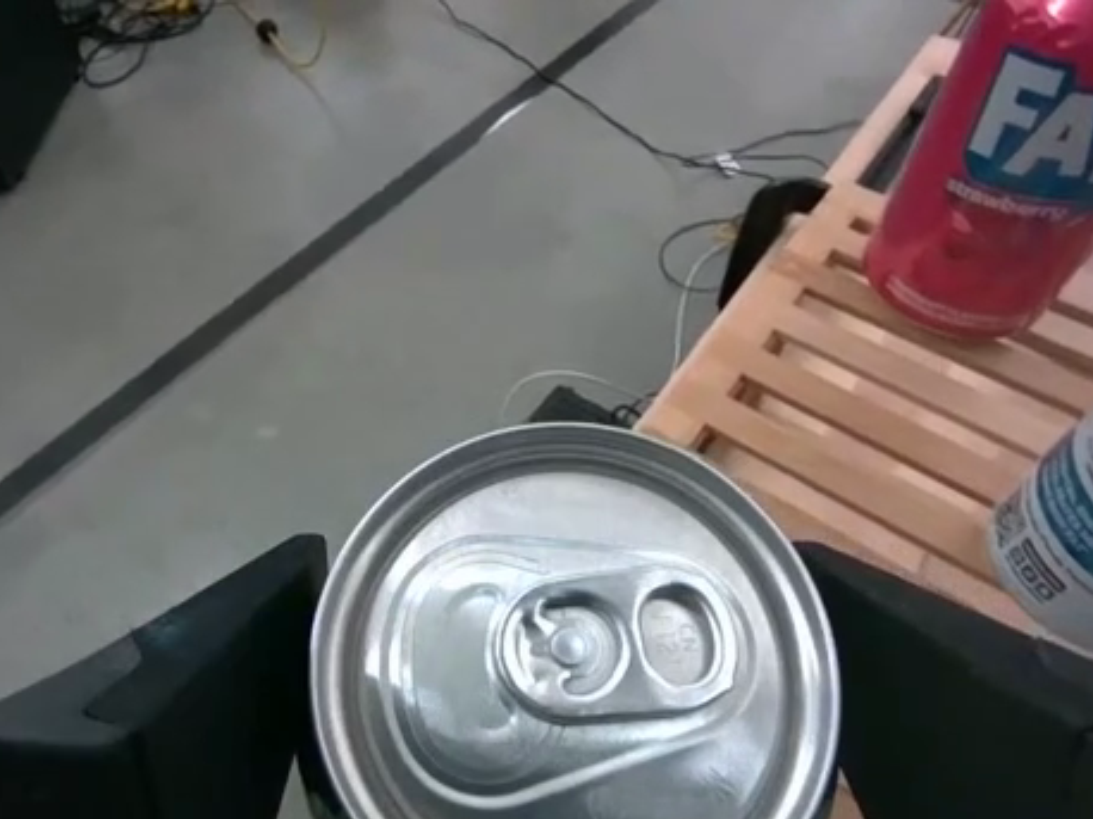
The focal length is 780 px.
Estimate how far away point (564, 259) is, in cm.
174.2
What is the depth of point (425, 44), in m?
2.258
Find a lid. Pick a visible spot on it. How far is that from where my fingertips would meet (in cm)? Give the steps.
Where the fingertips would meet: at (558, 572), depth ≈ 11.0 cm
Lid: at (571, 664), depth ≈ 8.0 cm
Forward = object depth - fingertip depth = 8.0 - 11.0 = -3.0 cm
Right of the fingertips ≈ -0.1 cm
Down from the fingertips ≈ 0.5 cm
Total distance = √(forward² + right² + down²) = √((-3.0)² + (-0.1)² + 0.5²) = 3.0 cm
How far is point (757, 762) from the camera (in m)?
0.078
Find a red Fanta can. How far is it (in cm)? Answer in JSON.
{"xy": [1087, 79], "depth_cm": 19.7}
